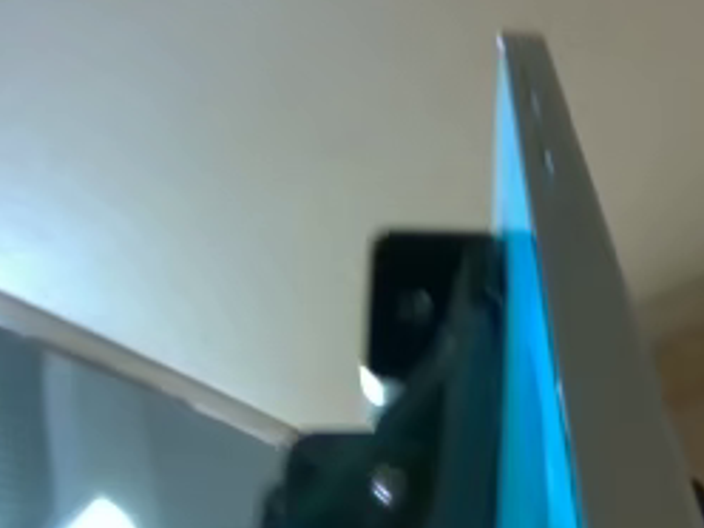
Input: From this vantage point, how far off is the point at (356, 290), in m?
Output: 0.826 m.
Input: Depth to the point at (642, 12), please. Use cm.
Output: 58.1 cm.
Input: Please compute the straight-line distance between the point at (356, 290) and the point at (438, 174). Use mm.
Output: 166 mm.
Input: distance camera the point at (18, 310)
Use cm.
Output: 77.8 cm.
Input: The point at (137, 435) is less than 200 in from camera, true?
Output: Yes.
